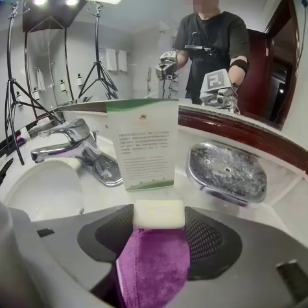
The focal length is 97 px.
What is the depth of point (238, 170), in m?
0.101
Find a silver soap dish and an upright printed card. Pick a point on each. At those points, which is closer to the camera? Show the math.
Silver soap dish: pixel (228, 171), depth: about 10.1 cm
Upright printed card: pixel (142, 144), depth: about 13.5 cm
Compare the depths: 10.1 < 13.5
Closer: silver soap dish
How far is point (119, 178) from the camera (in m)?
0.195
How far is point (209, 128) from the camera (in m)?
0.132
